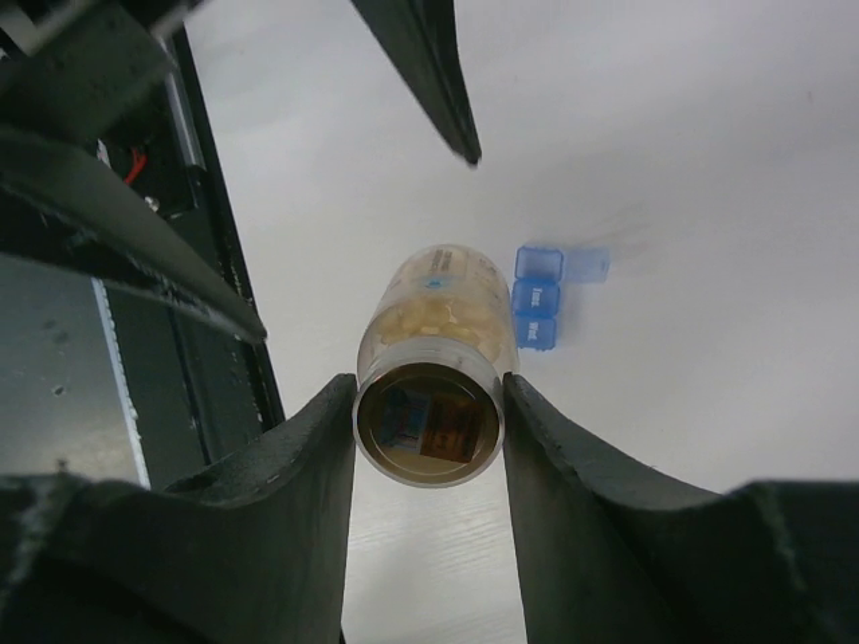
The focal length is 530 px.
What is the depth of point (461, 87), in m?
0.16
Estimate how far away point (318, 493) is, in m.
0.09
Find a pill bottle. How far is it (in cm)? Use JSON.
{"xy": [436, 352], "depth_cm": 13.5}
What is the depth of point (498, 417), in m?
0.14
